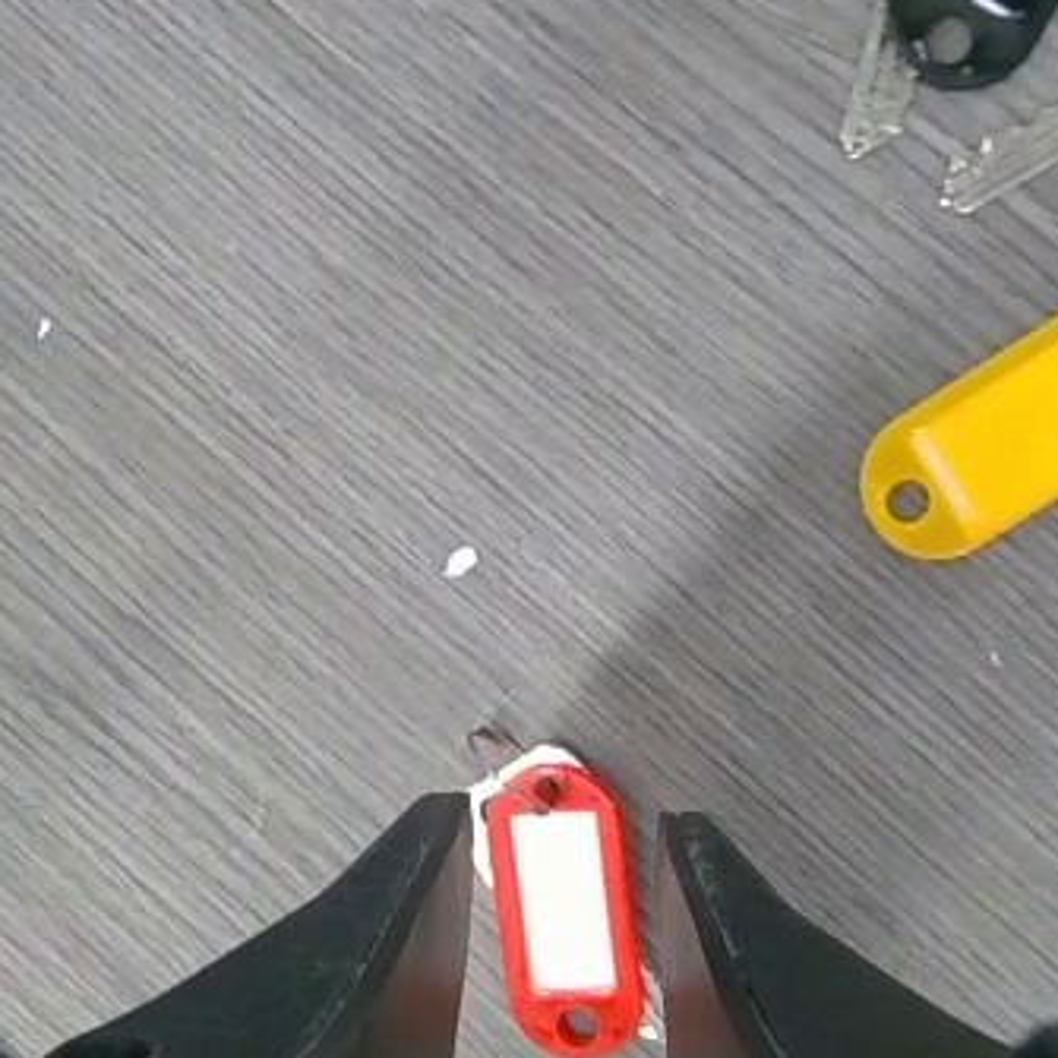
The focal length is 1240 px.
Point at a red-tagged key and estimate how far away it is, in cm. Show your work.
Pixel: (563, 889)
Endpoints: (501, 920), (632, 904)
Apparent size = sqrt((632 - 501)^2 + (920 - 904)^2) = 132 px
Actual size ≈ 2.1 cm
Depth = focal length * actual size / apparent size = 1240 * 2.1 / 132 = 19.7 cm
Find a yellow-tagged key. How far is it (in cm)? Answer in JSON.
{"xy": [1056, 408], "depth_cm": 17.0}
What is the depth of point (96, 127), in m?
0.195
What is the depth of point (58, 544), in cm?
20.5
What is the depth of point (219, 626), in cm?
20.2
